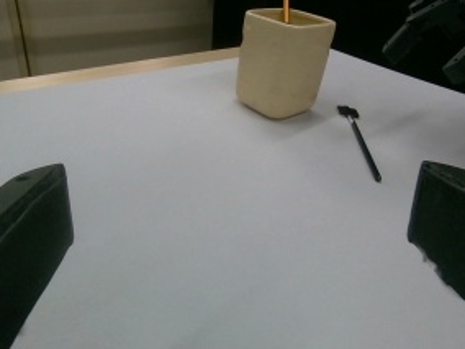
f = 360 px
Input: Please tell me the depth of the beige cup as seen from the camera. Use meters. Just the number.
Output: 0.375
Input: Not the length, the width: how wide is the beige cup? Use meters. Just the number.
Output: 0.099
